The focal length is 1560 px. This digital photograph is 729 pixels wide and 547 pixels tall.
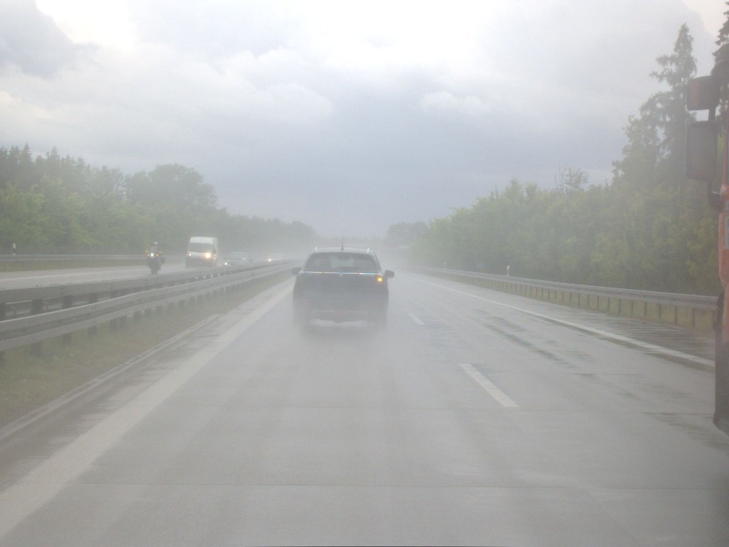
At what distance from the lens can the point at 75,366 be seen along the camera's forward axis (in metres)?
19.0

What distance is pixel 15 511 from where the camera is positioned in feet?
29.2

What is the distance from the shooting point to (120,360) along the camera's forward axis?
1967 centimetres

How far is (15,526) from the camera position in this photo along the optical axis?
8.80m

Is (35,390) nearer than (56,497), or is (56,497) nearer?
(56,497)

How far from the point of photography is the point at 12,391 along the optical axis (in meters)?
15.5

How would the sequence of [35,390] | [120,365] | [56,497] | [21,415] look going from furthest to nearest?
[120,365] > [35,390] > [21,415] > [56,497]

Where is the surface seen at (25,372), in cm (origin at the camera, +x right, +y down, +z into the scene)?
(-368, 107, 1698)

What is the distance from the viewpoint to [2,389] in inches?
615

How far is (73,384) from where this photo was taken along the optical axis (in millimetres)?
17057

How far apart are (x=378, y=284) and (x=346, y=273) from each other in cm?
56

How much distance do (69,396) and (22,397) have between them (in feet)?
2.07

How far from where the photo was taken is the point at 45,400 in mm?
15277

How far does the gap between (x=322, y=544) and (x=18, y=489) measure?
7.38 ft

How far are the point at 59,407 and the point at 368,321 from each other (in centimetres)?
1188

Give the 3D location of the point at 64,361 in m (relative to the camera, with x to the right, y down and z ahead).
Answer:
(-3.68, 1.07, 19.11)

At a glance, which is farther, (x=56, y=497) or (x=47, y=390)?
(x=47, y=390)

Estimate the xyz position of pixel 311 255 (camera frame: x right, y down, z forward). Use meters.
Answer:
(-0.91, -0.32, 26.76)

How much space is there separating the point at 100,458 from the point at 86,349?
8710 mm

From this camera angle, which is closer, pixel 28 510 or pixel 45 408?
pixel 28 510

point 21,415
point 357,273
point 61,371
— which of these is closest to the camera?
point 21,415

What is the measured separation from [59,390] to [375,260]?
11.7 metres

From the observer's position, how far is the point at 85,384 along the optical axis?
17.3m
